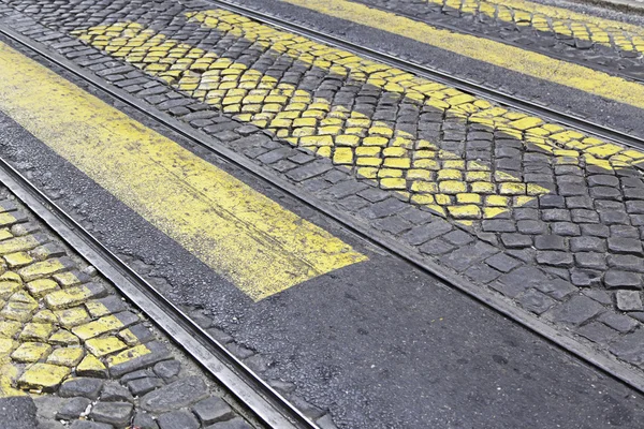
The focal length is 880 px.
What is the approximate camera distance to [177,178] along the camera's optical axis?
651 cm

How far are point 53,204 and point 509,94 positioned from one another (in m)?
4.19

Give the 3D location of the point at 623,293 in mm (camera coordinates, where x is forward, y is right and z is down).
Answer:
(5117, 1756, 460)

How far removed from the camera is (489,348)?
4652 mm

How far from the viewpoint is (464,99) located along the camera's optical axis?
7.95 metres

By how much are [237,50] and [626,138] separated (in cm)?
411

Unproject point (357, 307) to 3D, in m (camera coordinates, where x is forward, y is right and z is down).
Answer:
(4.98, 0.20, 0.53)

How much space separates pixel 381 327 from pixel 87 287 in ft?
5.71

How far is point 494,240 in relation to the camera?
5.70 meters

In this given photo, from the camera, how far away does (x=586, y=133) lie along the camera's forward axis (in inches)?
285

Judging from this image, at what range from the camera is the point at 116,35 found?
9.71 m

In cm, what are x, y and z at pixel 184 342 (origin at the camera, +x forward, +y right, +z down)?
(465, -73, 68)

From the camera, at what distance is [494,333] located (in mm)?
4770

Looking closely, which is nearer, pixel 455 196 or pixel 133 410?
pixel 133 410

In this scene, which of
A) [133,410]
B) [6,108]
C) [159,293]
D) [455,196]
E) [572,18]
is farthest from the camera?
[572,18]

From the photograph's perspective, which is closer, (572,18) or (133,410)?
(133,410)

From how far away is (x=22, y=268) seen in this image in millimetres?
5328

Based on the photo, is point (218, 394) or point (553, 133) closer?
point (218, 394)

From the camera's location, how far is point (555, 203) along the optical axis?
6137mm

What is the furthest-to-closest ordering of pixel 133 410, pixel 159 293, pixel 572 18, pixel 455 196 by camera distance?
pixel 572 18 > pixel 455 196 > pixel 159 293 > pixel 133 410

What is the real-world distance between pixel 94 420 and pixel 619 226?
3.61 meters

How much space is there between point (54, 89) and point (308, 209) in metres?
3.32

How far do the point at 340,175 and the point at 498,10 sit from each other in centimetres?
481
